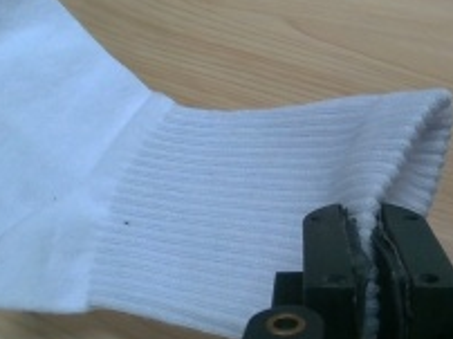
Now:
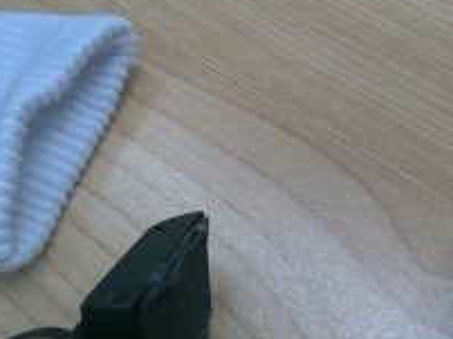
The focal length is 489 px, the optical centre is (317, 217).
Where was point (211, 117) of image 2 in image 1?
hidden
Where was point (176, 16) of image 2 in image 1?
hidden
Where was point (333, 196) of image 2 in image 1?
hidden
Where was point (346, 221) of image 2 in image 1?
hidden
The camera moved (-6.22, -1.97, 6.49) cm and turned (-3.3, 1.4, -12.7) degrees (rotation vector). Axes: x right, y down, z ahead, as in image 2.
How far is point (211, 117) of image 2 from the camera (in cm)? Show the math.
Match in image 1: hidden, so can't triangulate
Depth by eye ≈ 12.8 cm
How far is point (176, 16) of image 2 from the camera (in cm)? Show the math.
Match in image 1: hidden, so can't triangulate
Depth by eye ≈ 14.4 cm
